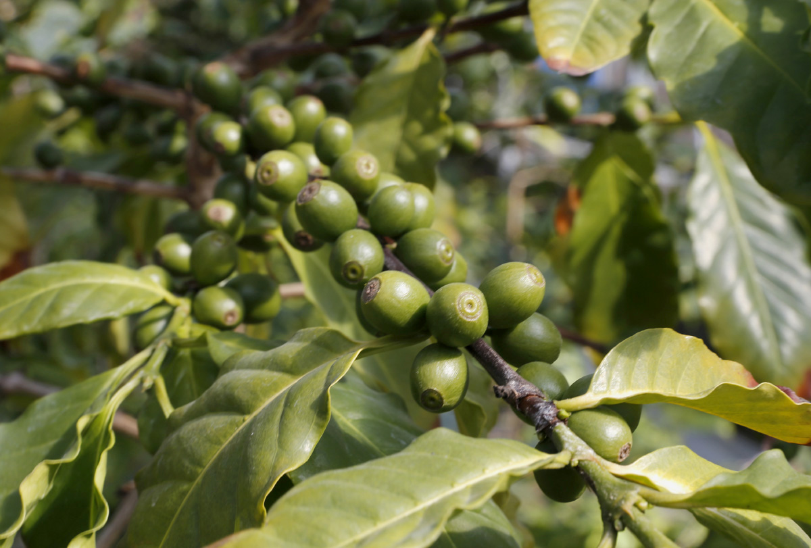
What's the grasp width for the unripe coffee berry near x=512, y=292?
1.3 centimetres
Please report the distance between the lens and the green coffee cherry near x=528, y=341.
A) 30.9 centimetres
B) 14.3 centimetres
B
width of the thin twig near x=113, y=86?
0.5 centimetres
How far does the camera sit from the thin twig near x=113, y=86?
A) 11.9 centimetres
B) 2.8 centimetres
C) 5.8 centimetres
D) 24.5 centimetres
D
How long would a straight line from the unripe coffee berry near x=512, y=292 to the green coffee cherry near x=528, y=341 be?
1.0 centimetres
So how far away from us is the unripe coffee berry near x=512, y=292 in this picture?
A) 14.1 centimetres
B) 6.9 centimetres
A
